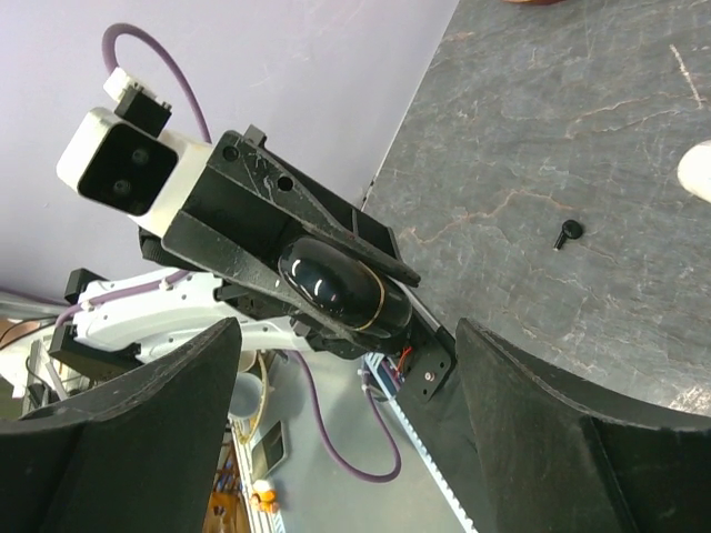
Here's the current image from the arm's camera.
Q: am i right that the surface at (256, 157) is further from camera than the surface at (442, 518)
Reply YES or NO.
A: NO.
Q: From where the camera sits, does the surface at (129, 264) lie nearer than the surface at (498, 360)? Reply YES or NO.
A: NO.
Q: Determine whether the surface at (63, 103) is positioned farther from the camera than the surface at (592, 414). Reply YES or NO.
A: YES.
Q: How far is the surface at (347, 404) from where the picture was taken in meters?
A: 0.642
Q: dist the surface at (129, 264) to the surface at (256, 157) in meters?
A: 0.588
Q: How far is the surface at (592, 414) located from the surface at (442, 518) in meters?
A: 0.456
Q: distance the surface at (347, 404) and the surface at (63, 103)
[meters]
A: 0.566
